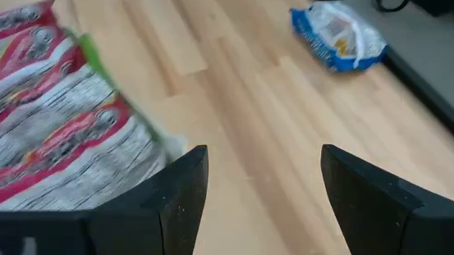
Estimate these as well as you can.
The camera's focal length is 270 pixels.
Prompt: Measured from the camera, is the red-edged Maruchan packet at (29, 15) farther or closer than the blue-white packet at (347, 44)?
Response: closer

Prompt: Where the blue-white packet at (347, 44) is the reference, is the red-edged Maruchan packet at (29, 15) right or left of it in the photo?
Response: left

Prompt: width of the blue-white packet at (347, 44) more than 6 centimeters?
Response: Yes

